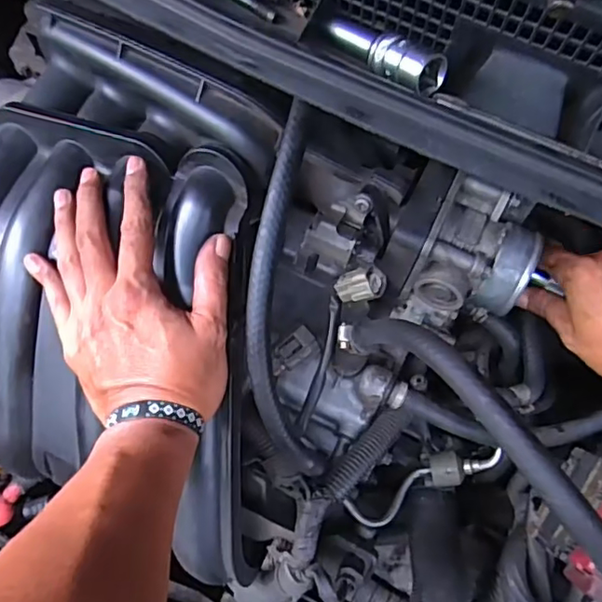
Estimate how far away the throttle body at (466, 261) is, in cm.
39.0
